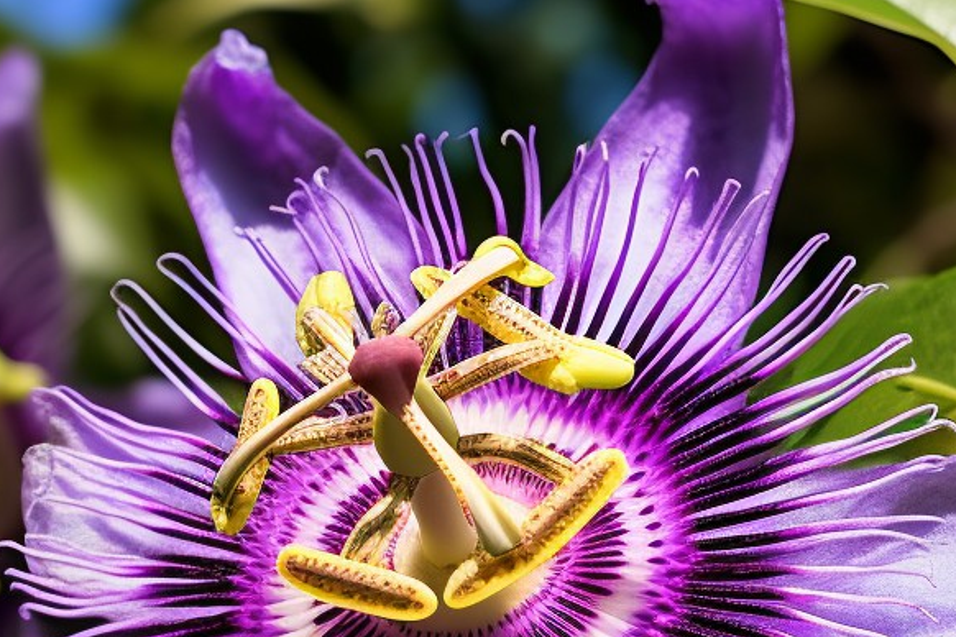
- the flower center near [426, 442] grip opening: 0.024 metres.
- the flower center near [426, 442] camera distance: 0.189 metres.
